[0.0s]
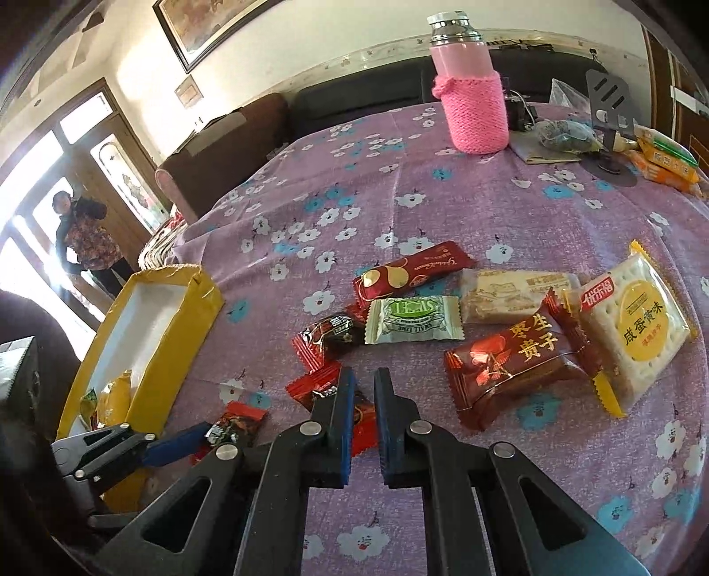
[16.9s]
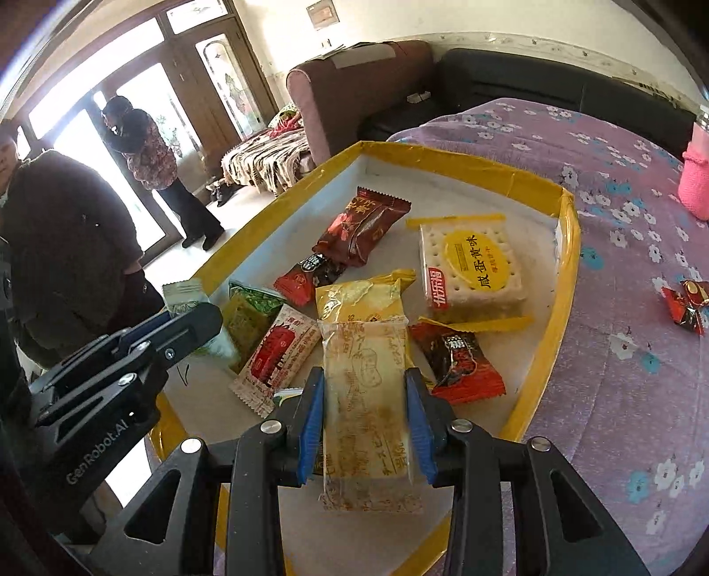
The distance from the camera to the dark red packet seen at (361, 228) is 19 cm.
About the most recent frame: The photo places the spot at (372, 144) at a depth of 25 cm.
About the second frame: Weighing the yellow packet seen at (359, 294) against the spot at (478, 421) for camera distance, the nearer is the spot at (478, 421).
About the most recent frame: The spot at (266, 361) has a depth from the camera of 16 cm.
